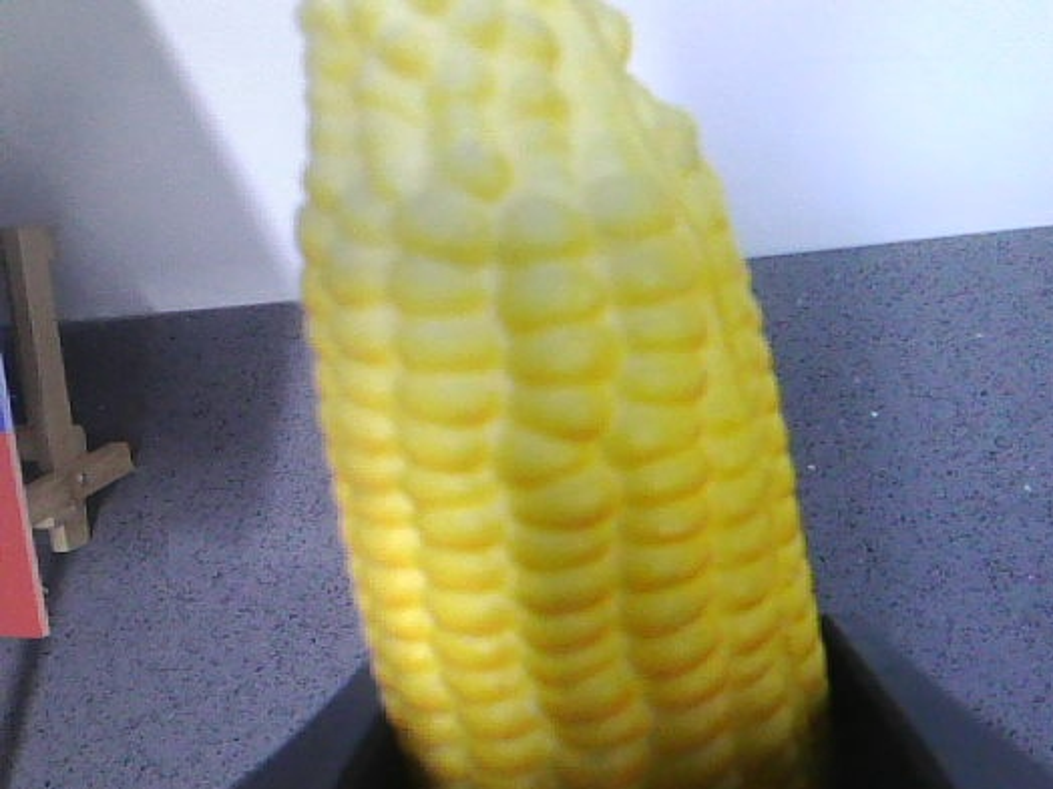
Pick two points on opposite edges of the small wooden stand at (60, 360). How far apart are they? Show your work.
Real size ≈ 16.6 cm
Edges: (40, 227), (88, 539)
Size in the image = √((88 − 40)² + (539 − 227)²) = 316 px
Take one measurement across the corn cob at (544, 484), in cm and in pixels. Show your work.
Real size ≈ 4.2 cm
Edges: (342, 518), (784, 446)
Size in the image = √((784 − 342)² + (518 − 446)²) = 448 px
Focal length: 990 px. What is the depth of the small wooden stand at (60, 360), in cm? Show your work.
Distance from the camera = focal length × real size / size in the image = 990 × 16.6 / 316 = 52.0 cm
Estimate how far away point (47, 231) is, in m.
0.528
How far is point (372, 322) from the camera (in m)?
0.081
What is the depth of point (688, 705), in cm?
8.9
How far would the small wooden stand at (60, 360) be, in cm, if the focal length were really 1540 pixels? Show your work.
Distance from the camera = focal length × real size / size in the image = 1540 × 16.6 / 316 = 80.9 cm
